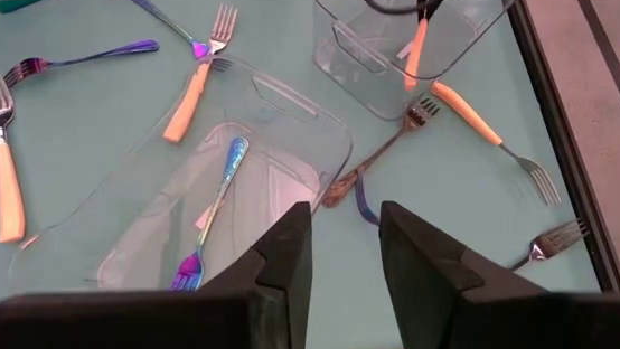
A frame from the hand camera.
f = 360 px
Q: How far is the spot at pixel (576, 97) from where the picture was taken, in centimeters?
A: 159.7
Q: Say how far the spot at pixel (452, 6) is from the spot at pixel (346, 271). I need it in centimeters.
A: 42.8
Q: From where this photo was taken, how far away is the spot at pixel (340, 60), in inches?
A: 17.5
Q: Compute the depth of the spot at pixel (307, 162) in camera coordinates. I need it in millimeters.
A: 425
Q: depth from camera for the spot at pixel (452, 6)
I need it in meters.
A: 0.541
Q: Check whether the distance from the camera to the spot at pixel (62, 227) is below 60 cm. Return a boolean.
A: true
